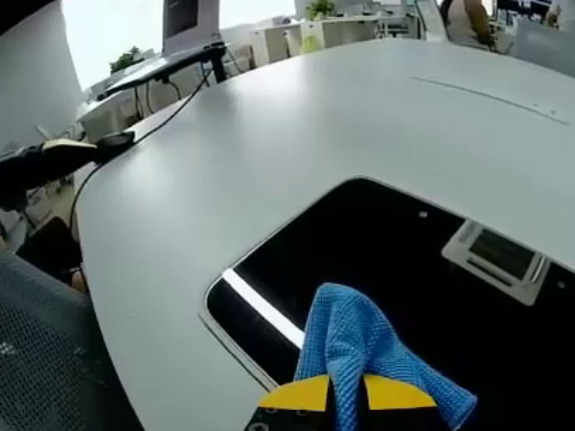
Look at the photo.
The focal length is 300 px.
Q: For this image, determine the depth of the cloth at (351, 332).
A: Approx. 0.11 metres.
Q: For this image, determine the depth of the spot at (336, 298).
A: Approx. 0.13 metres.
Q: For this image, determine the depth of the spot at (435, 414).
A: Approx. 0.07 metres.
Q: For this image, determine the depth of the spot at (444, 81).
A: Approx. 0.45 metres.
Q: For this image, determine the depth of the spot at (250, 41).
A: Approx. 4.39 metres.
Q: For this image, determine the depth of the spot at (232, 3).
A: Approx. 3.92 metres.
